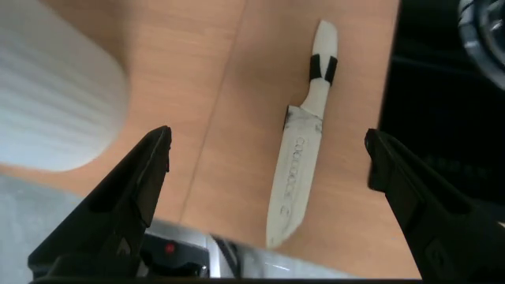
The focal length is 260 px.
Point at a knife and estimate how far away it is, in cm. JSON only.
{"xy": [301, 143], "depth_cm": 30.6}
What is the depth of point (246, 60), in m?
0.35
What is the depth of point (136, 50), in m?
0.36
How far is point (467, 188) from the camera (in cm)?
29.9
